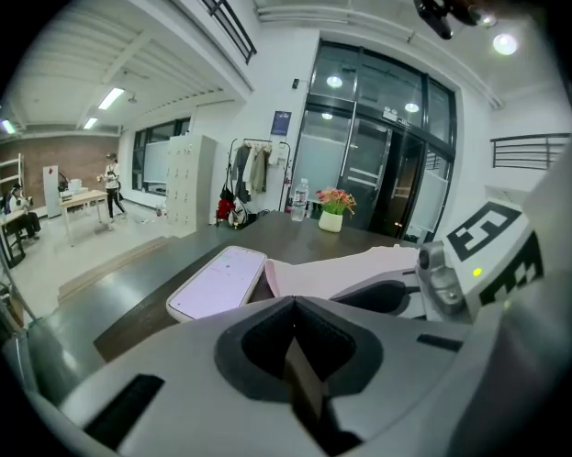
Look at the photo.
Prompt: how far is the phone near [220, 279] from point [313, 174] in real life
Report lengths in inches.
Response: 106.1 in

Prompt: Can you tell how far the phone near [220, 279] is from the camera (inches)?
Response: 7.0 in

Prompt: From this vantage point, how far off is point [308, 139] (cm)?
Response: 237.5 cm

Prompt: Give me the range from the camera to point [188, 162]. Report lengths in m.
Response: 2.130 m

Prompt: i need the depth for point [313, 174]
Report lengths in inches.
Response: 100.5 in

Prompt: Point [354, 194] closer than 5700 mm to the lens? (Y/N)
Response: Y

